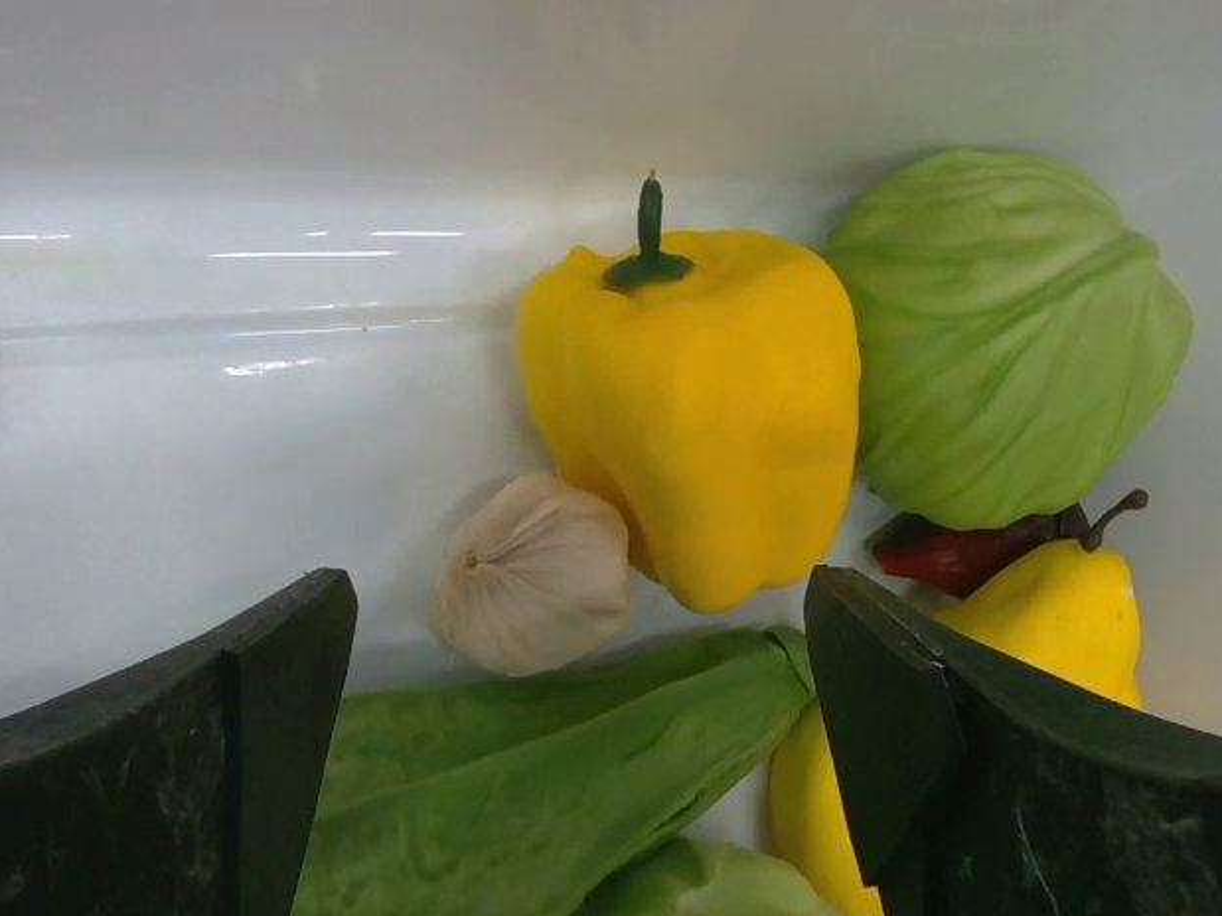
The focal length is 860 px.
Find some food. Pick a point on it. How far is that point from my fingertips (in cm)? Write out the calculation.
Where the fingertips would meet: at (580, 585), depth: about 14.9 cm
Food: at (691, 346), depth: about 17.3 cm
Forward = object depth - fingertip depth = 17.3 - 14.9 = 2.4 cm
Right of the fingertips: about 2.1 cm
Down from the fingertips: about -4.5 cm
Distance = sqrt(forward^2 + right^2 + down^2) = sqrt(2.4^2 + 2.1^2 + (-4.5)^2) = 5.5 cm
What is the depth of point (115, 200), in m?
0.183
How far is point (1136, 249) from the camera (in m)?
0.206
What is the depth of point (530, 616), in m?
0.188
